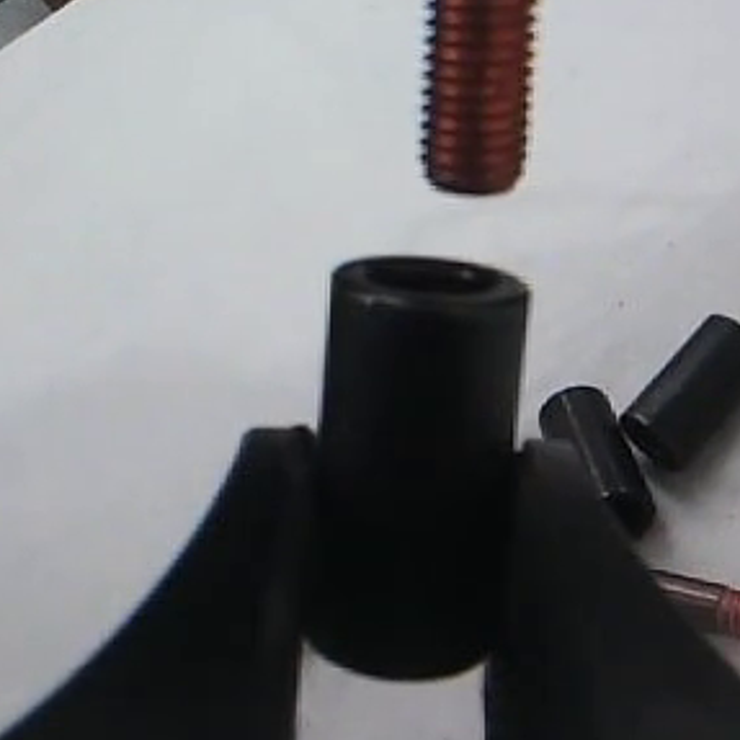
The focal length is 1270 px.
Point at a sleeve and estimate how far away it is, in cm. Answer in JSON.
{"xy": [421, 460], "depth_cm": 10.8}
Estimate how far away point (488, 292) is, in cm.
11.0
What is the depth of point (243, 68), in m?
0.52
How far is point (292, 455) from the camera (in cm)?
11.4
